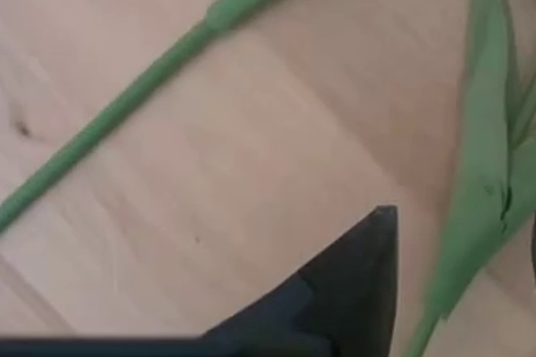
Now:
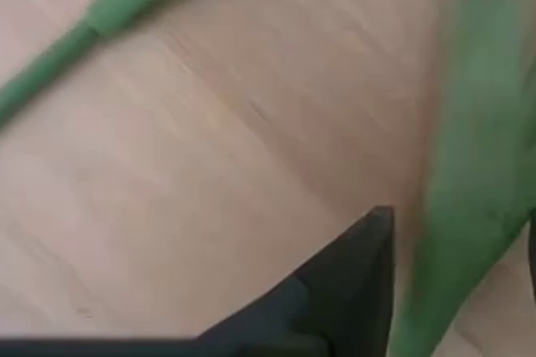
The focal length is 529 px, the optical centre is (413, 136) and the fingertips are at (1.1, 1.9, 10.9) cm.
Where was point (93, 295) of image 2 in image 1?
[209, 231]
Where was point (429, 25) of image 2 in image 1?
[463, 28]
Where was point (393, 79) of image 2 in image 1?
[437, 70]
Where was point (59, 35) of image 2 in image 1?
[185, 31]
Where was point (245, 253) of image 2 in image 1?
[325, 210]
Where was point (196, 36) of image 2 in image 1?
[287, 35]
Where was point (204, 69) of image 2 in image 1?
[293, 61]
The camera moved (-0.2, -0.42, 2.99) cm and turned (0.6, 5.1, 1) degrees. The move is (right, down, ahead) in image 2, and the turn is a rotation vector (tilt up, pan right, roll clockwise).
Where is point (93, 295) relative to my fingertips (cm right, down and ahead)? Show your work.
In image 1: (209, 231)
Lens distortion: small
With the camera's turn undone = (209, 231) rotated by (-0.6, -5.1, -1) degrees = (154, 245)
Parallax in x = 154 - 93 = 61 px
Pixels from centre = 154 - 413 = -259 px
Depth = (focal length * move right - pixels from centre * move ahead) / parallax = (529 * (-0.2) - (-259) * 2.99) / 61 = (-105.8 - (-774.41)) / 61 = 668.61 / 61 = 11.0 cm
Right of the camera = (x - centre x) * depth / focal length = (93 - 413) * 11.0 / 529 = -6.7 cm
Down from the camera = (y - centre y) * depth / focal length = (295 - 136) * 11.0 / 529 = 3.3 cm
From the fingertips = (right, down, depth) - fingertips = (-6.7, 3.3, 11.0) - (1.1, 1.9, 10.9) = (-7.8, 1.4, 0.1) cm
Between the fingers? no
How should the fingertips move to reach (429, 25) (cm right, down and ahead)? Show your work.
In image 1: (463, 28)
Lens distortion: small, but the parallax is too slight for a reliable depth
Depth by eye ≈ 10.9 cm
Right of the camera = (x - centre x) * depth / focal length = (429 - 413) * 10.9 / 529 = 0.3 cm
Down from the camera = (y - centre y) * depth / focal length = (25 - 136) * 10.9 / 529 = -2.3 cm
From the fingertips = (right, down, depth) - fingertips = (0.3, -2.3, 10.9) - (1.1, 1.9, 10.9) = (-0.8, -4.2, 0.0) cm
Between the fingers? no
